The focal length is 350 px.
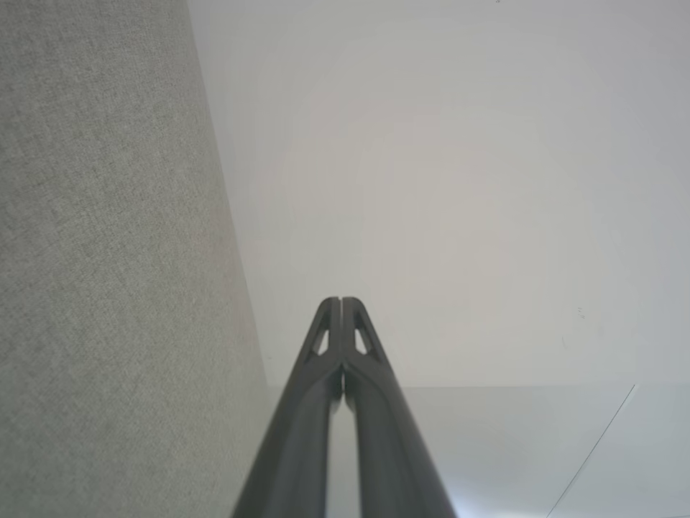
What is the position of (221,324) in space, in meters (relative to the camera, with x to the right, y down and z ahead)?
(-0.130, 0.069, 0.369)

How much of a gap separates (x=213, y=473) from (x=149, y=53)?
353 millimetres

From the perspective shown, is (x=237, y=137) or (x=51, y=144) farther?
(x=237, y=137)

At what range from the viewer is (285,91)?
520mm

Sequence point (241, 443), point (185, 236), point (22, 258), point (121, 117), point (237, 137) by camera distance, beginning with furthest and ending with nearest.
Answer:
point (237, 137) > point (241, 443) > point (185, 236) > point (121, 117) > point (22, 258)

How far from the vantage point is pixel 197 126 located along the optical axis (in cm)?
33.3

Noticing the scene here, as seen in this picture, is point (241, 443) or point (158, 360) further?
point (241, 443)

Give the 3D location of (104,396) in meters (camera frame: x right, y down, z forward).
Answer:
(-0.129, 0.074, 0.183)

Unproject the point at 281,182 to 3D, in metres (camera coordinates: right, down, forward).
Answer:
(-0.104, -0.125, 0.581)

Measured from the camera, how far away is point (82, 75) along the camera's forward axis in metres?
0.18

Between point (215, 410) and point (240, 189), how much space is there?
1.214 ft

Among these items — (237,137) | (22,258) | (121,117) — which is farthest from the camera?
(237,137)

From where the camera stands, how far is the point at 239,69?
0.51m

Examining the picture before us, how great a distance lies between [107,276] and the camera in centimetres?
19.0

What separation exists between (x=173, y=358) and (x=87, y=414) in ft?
0.29

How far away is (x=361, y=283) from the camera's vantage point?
2.109ft

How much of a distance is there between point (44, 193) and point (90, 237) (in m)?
0.03

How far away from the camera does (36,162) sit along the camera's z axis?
14.9 cm

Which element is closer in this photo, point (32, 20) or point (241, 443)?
point (32, 20)

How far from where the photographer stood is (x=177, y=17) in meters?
0.29

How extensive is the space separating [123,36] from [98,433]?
0.23 m

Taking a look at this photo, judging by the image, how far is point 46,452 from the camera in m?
0.15

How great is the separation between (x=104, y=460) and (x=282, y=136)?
47.5cm
